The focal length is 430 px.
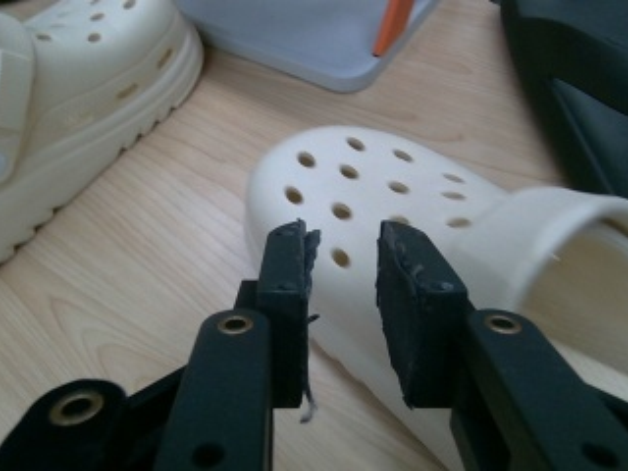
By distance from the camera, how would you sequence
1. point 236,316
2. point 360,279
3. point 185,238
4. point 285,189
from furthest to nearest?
point 185,238
point 285,189
point 360,279
point 236,316

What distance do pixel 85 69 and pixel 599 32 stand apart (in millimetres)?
312

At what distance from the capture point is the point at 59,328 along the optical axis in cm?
22.9

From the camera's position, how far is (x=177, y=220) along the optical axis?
0.846 ft

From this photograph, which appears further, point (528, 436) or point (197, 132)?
point (197, 132)

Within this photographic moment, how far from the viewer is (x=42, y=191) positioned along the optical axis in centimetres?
25.3

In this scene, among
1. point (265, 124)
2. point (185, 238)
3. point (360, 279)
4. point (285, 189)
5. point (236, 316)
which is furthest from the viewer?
point (265, 124)

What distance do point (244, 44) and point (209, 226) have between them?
0.15m

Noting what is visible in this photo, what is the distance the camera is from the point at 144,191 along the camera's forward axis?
0.27m

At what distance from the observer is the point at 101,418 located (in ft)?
0.18

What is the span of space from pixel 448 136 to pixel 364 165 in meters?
0.10

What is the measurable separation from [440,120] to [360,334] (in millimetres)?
169

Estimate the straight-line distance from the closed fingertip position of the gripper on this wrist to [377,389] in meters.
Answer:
0.10

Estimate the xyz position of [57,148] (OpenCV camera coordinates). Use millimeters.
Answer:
(-153, -52, 251)

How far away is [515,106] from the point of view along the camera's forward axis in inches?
10.91

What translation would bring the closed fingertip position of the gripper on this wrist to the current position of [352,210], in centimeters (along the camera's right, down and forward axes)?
(0.8, -1.7, 6.5)

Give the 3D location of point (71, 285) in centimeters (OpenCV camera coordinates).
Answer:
(-13.9, 2.9, 24.2)

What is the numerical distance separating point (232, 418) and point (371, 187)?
143 mm

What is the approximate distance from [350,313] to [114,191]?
189 millimetres

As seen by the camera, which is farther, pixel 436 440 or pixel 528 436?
pixel 436 440

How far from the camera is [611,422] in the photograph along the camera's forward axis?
51 millimetres

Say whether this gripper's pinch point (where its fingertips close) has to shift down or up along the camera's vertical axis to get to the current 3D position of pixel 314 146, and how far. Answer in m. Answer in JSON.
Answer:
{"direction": "up", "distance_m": 0.048}

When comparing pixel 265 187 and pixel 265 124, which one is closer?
pixel 265 187

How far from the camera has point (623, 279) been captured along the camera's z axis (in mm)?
142

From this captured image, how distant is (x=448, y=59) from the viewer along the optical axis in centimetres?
30.5

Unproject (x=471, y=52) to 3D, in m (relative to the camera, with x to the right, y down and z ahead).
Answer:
(0.114, -0.133, 0.307)

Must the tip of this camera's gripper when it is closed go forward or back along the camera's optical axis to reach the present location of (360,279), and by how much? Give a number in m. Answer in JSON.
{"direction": "forward", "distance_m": 0.050}
